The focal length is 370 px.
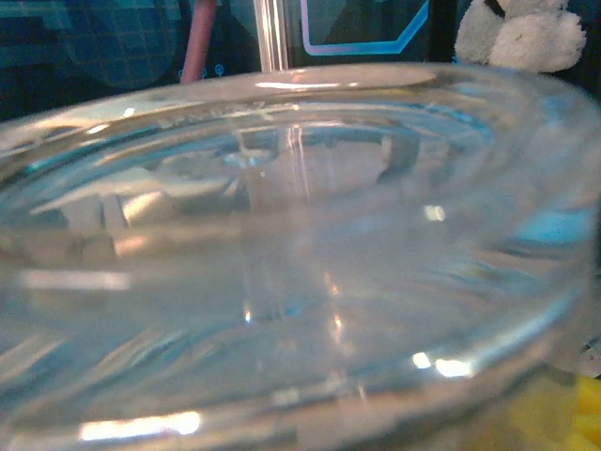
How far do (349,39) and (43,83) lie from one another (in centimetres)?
48.0

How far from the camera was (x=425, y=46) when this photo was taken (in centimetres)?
53.1

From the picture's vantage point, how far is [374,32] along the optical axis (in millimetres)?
584

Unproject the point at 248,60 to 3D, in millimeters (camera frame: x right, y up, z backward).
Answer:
(-106, 333, -724)

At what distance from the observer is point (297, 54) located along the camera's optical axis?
72.6 cm

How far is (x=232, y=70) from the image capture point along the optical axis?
27.92 inches

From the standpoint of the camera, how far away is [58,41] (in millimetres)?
528

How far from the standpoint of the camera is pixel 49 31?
517 millimetres

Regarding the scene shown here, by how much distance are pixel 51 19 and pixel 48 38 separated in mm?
26

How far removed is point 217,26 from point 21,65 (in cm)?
31.6

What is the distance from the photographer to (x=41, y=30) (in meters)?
0.513

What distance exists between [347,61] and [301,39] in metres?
0.120

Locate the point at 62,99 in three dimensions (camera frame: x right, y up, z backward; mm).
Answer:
(-364, 198, -553)

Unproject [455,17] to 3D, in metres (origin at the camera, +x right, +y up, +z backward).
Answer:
(0.209, 0.287, -0.493)

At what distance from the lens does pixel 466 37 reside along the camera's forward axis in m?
0.382

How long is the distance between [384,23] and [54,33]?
0.486 meters

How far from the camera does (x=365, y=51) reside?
1.997 ft
